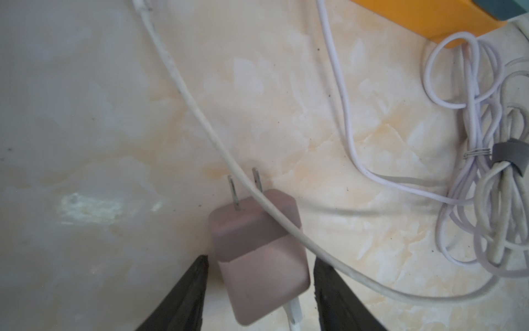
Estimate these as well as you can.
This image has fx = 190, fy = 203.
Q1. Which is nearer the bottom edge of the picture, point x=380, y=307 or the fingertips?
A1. Point x=380, y=307 is closer to the bottom edge than the fingertips.

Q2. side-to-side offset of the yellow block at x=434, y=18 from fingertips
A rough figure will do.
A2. 12 centimetres right.

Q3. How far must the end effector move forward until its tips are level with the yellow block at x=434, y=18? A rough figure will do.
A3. 10 centimetres or so.

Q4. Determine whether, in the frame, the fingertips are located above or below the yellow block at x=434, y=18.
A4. The fingertips appear below the yellow block at x=434, y=18 in the frame.

